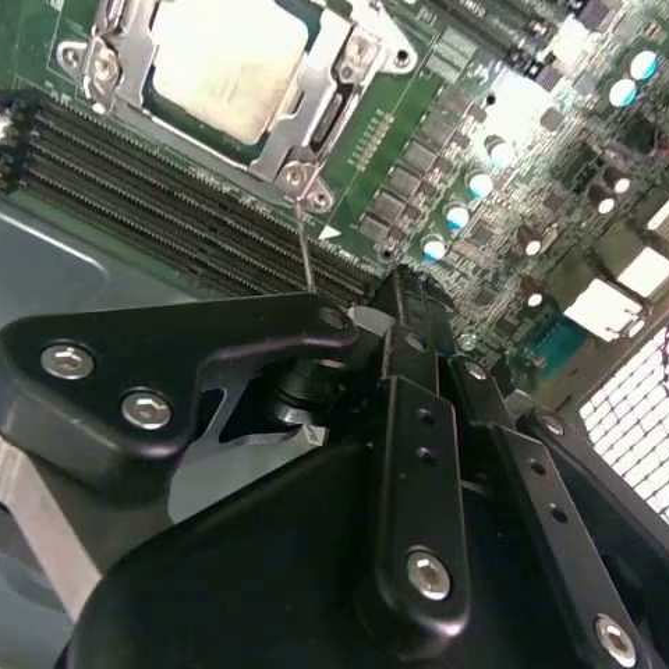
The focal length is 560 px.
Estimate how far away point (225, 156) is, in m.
0.19
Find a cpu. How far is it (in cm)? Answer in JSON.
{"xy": [229, 63], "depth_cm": 17.3}
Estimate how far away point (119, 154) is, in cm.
19.6
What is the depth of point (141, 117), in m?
0.19
